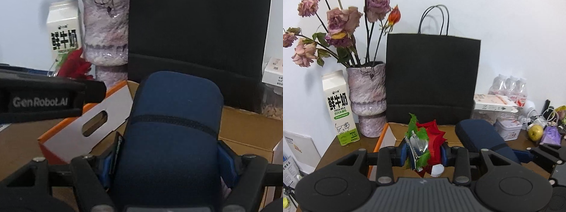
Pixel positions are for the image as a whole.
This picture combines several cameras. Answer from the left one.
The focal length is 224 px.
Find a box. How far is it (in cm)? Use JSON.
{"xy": [69, 137], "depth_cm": 32.1}
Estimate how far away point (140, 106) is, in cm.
14.6
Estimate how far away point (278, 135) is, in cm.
34.5
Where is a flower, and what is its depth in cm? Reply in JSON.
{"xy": [75, 65], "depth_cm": 16.4}
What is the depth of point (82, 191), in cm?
6.5
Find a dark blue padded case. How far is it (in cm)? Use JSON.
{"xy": [171, 134], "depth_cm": 12.5}
